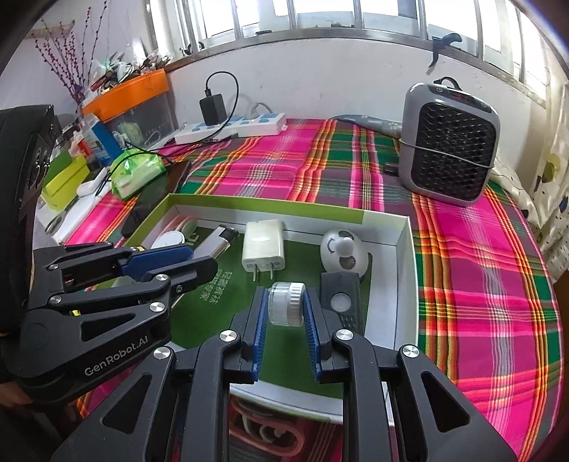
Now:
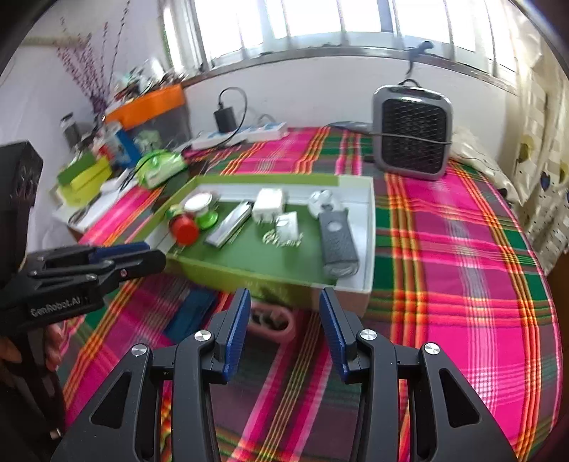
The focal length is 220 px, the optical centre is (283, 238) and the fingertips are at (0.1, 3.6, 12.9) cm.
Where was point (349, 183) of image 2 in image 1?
[376, 221]
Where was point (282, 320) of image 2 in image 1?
[289, 439]
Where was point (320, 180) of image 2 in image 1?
[338, 213]
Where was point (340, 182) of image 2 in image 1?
[364, 219]
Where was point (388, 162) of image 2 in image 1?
[418, 183]
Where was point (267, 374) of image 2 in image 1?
out of view
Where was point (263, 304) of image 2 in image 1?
[263, 419]
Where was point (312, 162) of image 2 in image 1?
[320, 171]
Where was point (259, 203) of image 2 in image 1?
[251, 247]
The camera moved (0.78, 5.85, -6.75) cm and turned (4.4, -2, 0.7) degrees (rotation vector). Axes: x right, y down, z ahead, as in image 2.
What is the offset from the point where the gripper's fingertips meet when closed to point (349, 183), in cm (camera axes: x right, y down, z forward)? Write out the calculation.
Same point in image 1: (376, 221)
Lens distortion: small
Without the rotation = (376, 221) rotated by (-4.4, 2, -0.7) degrees = (385, 237)
Parallax in y = 237 - 183 = 54 px
Pixels from centre = 237 - 238 = -1 px
Depth = (focal length × move down - pixels from centre × move ahead) / parallax = (220 × 5.85 - (-1) × (-6.75)) / 54 = (1287 - 6.75) / 54 = 1280.25 / 54 = 23.7 cm
Right of the camera ≈ 7.6 cm
Down from the camera ≈ -6.3 cm
From the fingertips = (right, down, depth) - fingertips = (7.6, -6.3, 23.7) - (0.1, 3.6, 12.9) = (7.5, -9.9, 10.8) cm
Between the fingers? no
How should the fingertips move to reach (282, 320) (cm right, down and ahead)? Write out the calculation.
Same point in image 1: (289, 439)
Lens distortion: too large to triangulate
Estimated depth ≈ 14.0 cm
Right of the camera ≈ 0.0 cm
Down from the camera ≈ 5.5 cm
From the fingertips = (right, down, depth) - fingertips = (0.0, 5.5, 14.0) - (0.1, 3.6, 12.9) = (-0.1, 1.9, 1.1) cm
Between the fingers? no
